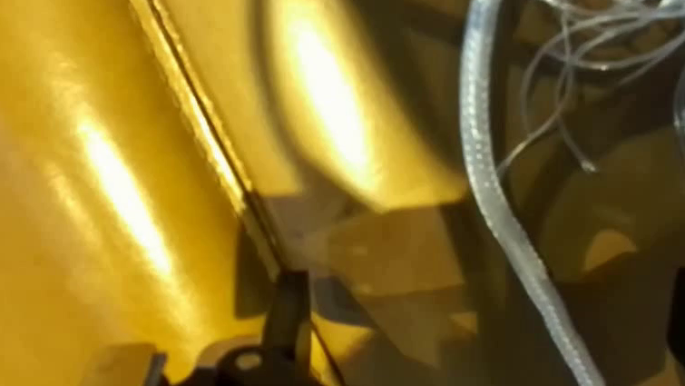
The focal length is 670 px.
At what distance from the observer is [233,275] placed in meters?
0.189

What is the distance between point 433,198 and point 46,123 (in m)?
0.107

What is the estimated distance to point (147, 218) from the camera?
0.619 feet

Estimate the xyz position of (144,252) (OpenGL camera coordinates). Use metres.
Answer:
(-0.056, -0.017, -0.191)

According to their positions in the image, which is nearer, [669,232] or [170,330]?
[669,232]

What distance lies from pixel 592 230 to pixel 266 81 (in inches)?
3.61

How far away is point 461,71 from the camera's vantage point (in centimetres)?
15.9

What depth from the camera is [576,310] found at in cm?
17.4

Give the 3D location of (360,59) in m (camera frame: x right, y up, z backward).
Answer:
(0.005, 0.033, -0.166)

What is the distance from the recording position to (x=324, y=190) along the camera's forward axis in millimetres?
178

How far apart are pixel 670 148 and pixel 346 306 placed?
0.307 ft

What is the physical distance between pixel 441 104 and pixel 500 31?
0.073 ft

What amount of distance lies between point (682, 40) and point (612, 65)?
16mm

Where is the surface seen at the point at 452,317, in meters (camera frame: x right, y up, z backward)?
(0.030, -0.034, -0.181)

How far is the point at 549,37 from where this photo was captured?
0.157 metres

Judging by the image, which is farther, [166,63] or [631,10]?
[166,63]

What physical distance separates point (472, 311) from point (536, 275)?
22 mm

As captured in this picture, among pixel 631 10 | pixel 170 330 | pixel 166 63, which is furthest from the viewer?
pixel 170 330

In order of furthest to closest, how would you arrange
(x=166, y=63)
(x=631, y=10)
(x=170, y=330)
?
1. (x=170, y=330)
2. (x=166, y=63)
3. (x=631, y=10)

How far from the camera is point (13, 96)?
18.6cm

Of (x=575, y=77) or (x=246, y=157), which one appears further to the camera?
(x=246, y=157)

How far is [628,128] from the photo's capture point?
0.160m

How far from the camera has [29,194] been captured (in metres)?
0.194
